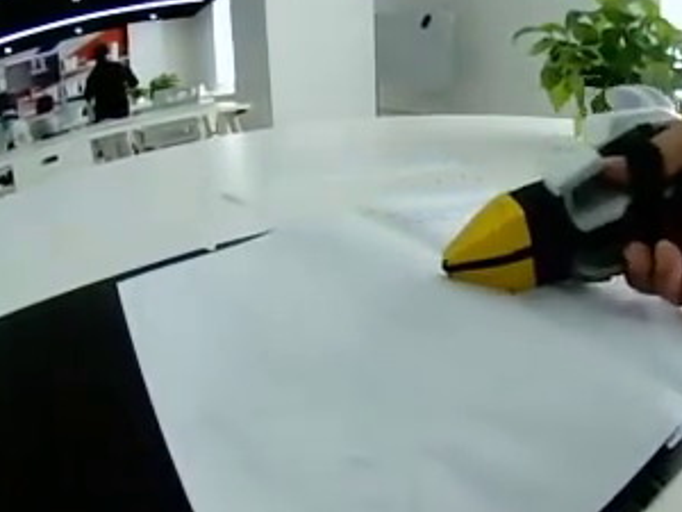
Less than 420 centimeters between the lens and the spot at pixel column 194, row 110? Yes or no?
Yes
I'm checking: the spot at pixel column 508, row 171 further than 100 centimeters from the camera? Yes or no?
No
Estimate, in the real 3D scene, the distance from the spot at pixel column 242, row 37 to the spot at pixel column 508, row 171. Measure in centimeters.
279.1
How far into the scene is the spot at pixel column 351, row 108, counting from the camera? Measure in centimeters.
309.2
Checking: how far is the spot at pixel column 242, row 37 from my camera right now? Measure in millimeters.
2879
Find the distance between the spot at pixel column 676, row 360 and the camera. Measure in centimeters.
18.2
